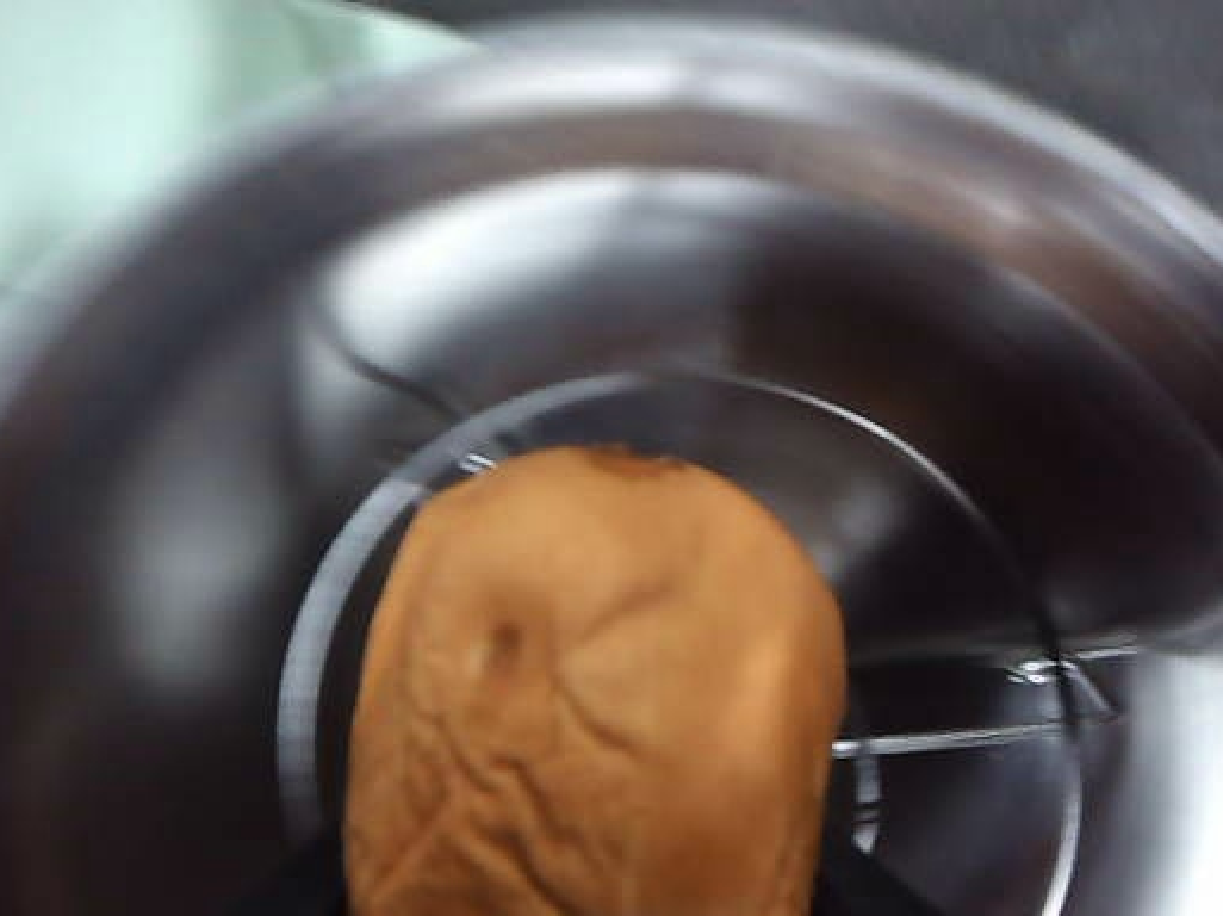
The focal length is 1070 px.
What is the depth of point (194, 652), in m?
0.143
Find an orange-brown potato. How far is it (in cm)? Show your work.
Position in the image: (590, 800)
Edge pixels: (346, 787), (822, 818)
Apparent size = sqrt((822 - 346)**2 + (818 - 787)**2) = 477 px
Actual size ~ 4.3 cm
Distance from the camera = focal length * actual size / apparent size = 1070 * 4.3 / 477 = 9.6 cm
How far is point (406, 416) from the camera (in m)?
0.152
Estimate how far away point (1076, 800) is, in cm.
15.6
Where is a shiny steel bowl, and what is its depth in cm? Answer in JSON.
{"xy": [1119, 716], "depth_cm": 15.5}
